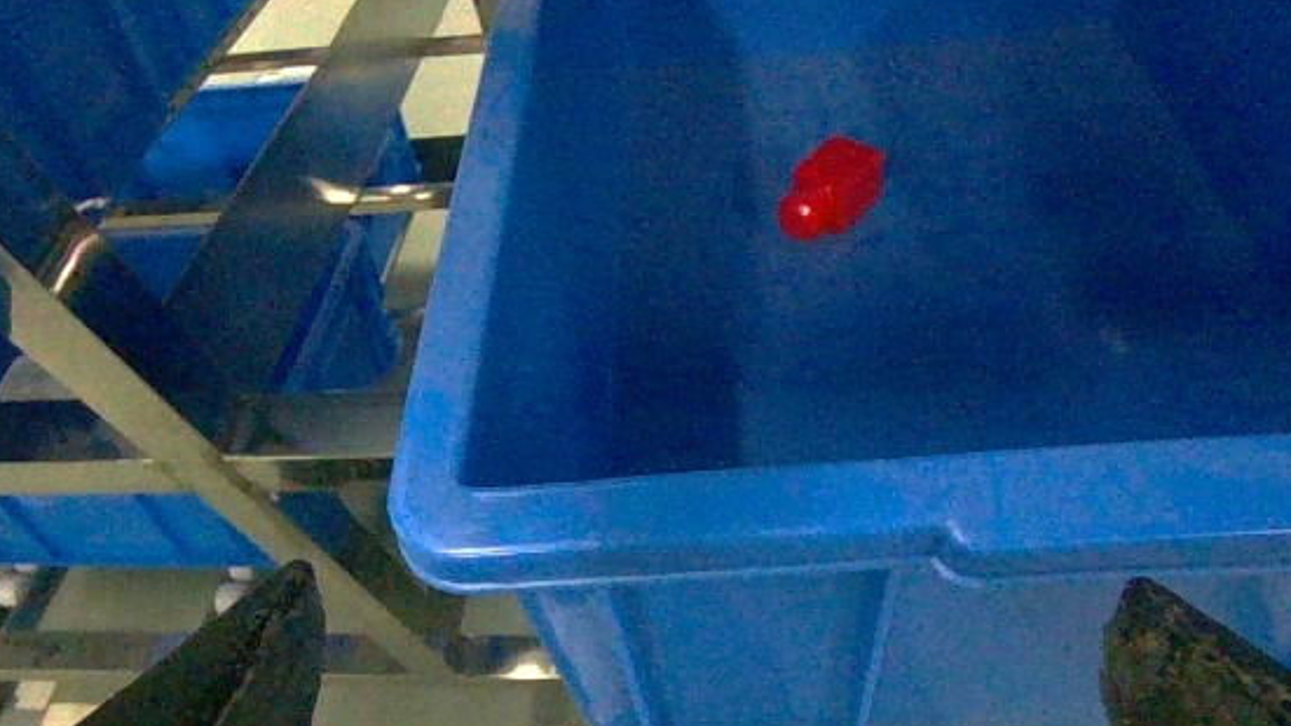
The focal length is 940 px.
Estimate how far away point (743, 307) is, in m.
0.481
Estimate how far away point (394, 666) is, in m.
0.810
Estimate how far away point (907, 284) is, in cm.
47.8
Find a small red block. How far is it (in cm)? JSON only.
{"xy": [828, 186], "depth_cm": 49.3}
